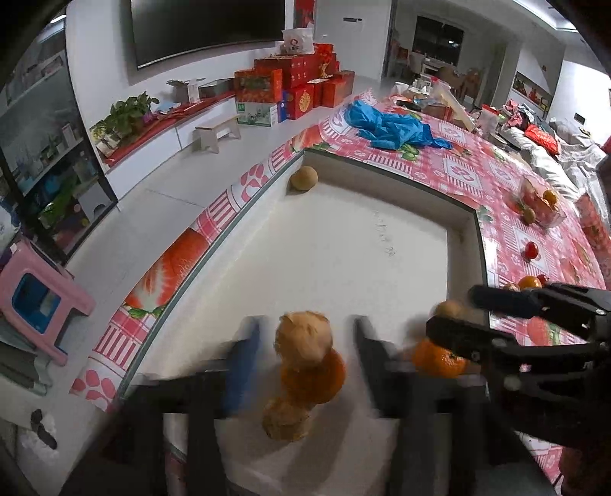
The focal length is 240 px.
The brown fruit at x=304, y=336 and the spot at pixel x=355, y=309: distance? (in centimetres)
7.6cm.
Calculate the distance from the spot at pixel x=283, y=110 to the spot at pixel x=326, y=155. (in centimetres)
177.9cm.
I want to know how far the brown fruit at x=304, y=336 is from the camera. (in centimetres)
10.6cm.
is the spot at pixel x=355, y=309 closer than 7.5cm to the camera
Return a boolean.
False
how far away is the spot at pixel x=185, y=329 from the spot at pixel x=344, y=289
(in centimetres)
12.4cm.
